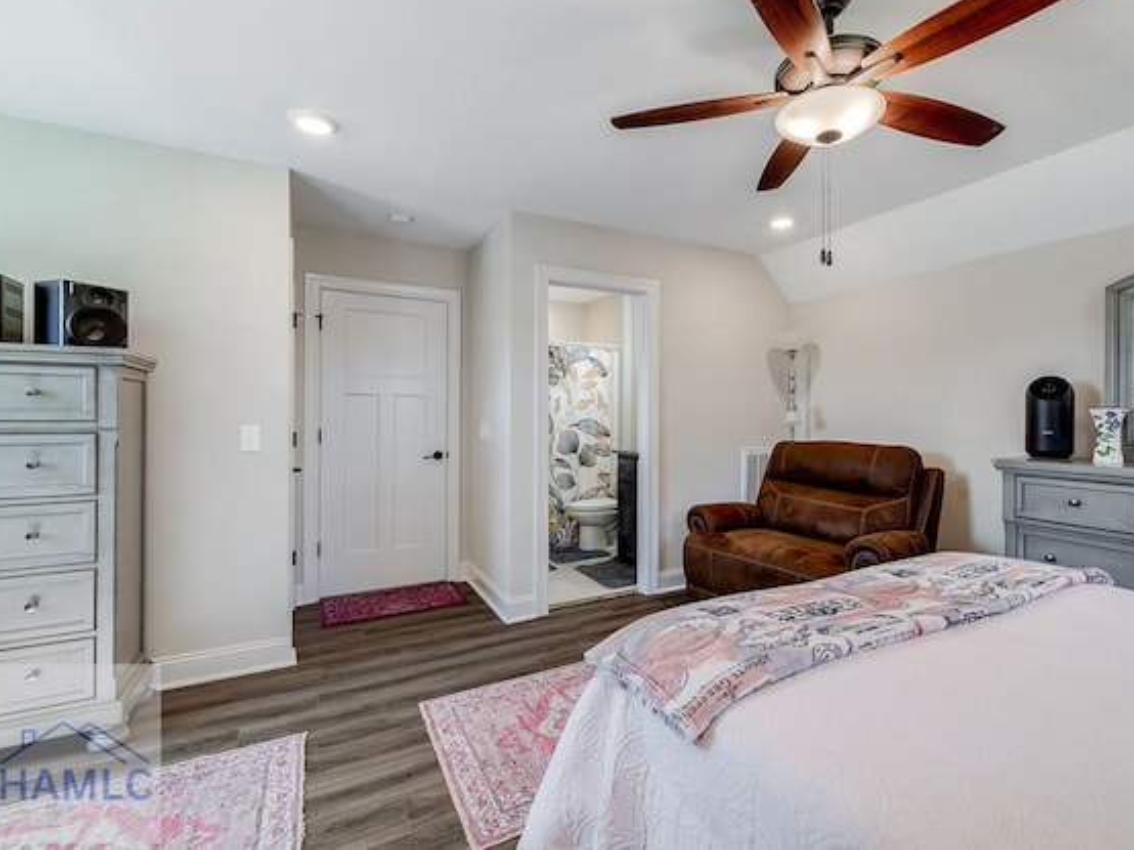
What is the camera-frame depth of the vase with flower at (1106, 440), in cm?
263.1
